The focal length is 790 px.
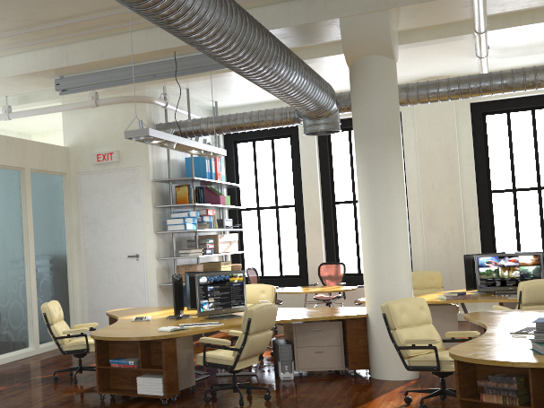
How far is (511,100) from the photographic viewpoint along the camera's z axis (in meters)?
16.1

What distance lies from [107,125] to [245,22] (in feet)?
23.3

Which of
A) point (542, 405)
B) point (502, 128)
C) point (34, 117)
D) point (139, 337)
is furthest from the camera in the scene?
point (502, 128)

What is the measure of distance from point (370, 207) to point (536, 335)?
3446 millimetres

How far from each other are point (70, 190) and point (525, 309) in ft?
24.7

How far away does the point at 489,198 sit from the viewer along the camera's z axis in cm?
1627

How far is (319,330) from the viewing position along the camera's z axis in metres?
9.99

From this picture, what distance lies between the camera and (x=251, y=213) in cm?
2274

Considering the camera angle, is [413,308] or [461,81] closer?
[413,308]

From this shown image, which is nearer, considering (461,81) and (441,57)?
(461,81)

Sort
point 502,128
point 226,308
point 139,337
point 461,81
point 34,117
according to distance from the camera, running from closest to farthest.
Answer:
1. point 139,337
2. point 226,308
3. point 461,81
4. point 34,117
5. point 502,128

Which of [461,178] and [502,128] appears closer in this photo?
[461,178]

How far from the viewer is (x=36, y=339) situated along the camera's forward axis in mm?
12312

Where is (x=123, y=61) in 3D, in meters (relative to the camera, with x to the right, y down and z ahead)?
(-1.93, -1.91, 10.51)

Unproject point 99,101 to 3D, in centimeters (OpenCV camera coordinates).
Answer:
(-278, -170, 1293)

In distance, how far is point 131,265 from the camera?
1362 centimetres

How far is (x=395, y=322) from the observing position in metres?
8.21

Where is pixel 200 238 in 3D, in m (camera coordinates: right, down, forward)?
(-1.33, 0.64, 15.23)

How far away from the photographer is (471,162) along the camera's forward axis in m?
16.0

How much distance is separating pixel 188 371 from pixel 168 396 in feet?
2.37

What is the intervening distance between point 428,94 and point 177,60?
3.69m

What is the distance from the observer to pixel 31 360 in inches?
456

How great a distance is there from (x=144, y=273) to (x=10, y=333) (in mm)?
2714
